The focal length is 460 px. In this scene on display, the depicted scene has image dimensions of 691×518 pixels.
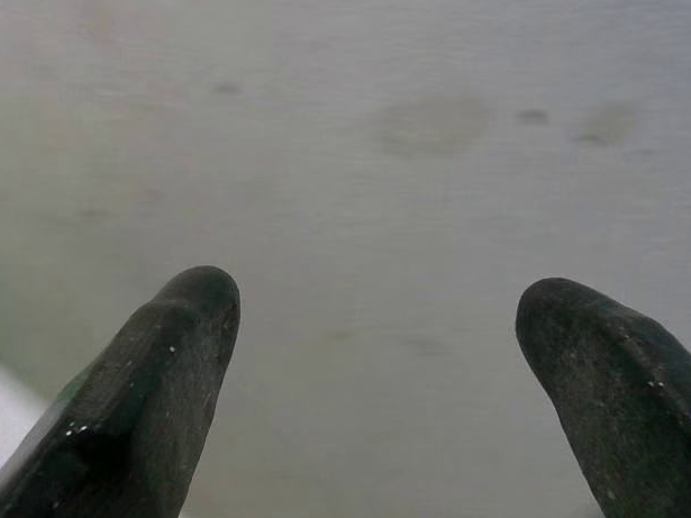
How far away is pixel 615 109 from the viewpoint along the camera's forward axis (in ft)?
0.772

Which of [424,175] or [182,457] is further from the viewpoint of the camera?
[424,175]

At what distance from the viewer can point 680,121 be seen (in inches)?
8.92

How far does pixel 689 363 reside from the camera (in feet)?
0.216

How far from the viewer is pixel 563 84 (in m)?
0.241

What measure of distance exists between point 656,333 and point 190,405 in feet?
0.251

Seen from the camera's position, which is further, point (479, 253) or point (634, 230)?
point (479, 253)

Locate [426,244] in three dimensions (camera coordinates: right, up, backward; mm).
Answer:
(53, 10, -302)

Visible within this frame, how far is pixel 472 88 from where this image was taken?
259 millimetres

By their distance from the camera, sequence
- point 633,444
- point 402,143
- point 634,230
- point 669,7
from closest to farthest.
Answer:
point 633,444 → point 669,7 → point 634,230 → point 402,143

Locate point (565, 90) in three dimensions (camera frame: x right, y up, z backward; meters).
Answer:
(0.117, 0.090, -0.241)

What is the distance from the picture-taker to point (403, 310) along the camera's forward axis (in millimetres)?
326

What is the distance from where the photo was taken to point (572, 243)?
0.265 meters

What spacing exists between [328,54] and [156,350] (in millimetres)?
262

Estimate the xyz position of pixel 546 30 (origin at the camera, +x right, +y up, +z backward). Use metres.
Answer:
(0.105, 0.119, -0.235)

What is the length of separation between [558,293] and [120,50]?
0.386 meters

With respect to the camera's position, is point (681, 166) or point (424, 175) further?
point (424, 175)

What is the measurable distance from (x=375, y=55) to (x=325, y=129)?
0.057 meters

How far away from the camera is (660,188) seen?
0.785ft

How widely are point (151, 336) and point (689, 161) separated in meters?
0.268

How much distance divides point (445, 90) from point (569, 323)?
21.2 centimetres

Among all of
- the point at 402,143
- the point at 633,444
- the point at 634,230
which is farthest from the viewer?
the point at 402,143

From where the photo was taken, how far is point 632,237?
0.252 m
